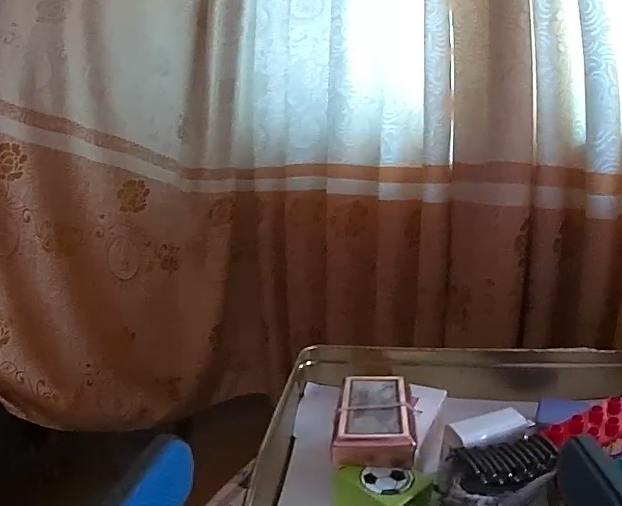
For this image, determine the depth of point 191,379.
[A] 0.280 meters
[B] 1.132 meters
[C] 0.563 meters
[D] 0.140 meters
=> [B] 1.132 meters
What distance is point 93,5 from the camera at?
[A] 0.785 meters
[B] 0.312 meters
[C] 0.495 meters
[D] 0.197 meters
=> [A] 0.785 meters
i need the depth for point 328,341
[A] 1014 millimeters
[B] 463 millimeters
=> [A] 1014 millimeters
